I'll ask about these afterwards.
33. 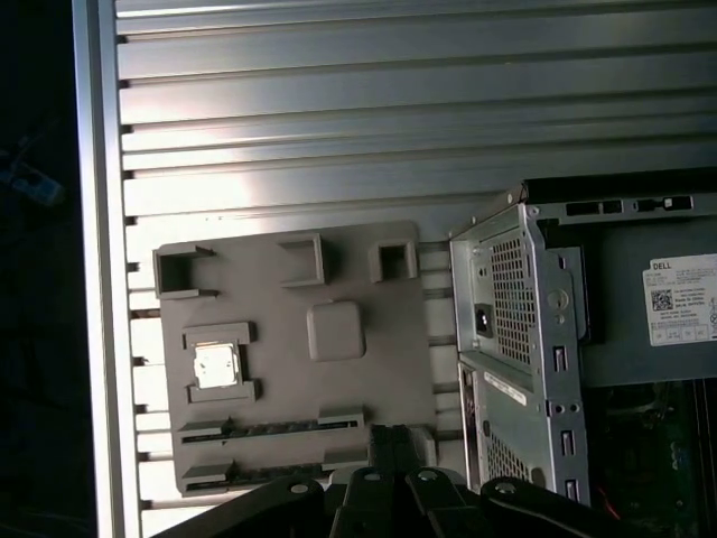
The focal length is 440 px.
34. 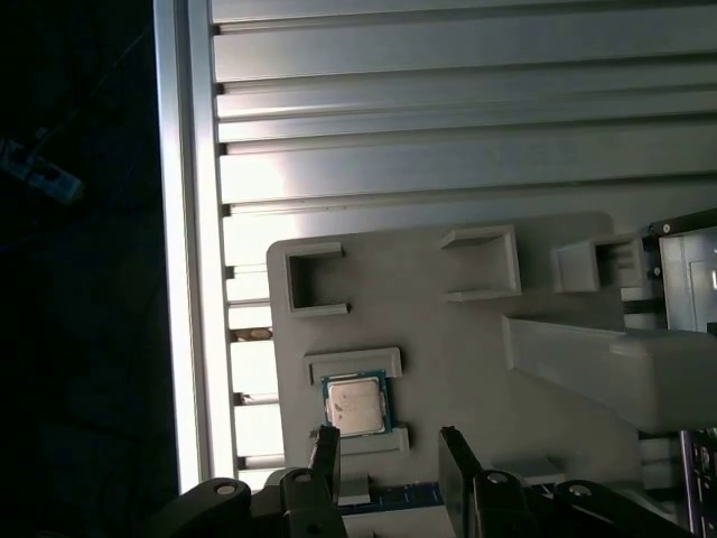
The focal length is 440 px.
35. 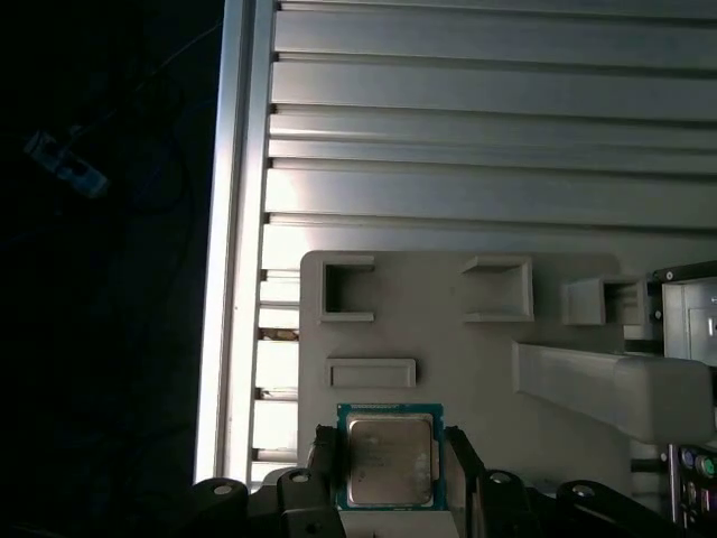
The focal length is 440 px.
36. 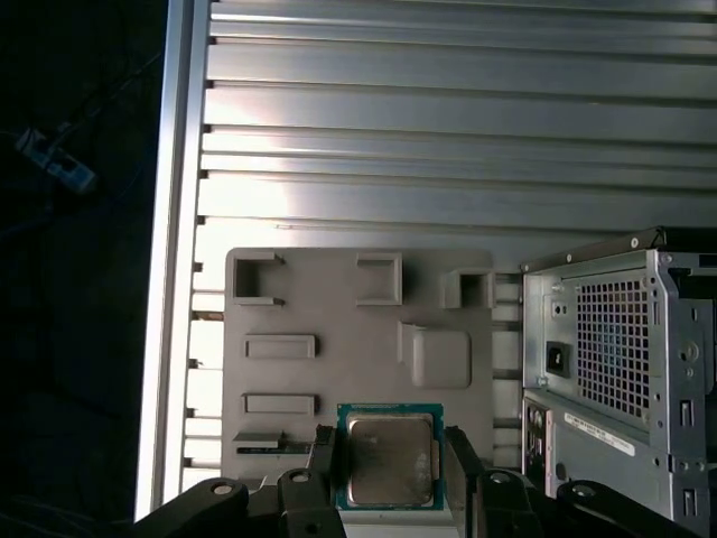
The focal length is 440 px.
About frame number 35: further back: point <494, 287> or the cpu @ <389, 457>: Point <494, 287>.
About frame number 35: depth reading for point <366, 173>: 12.3 in.
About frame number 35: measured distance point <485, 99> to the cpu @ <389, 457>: 10.5 in.
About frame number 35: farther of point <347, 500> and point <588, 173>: Point <588, 173>.
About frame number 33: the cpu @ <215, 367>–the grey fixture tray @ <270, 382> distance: 1.8 in.
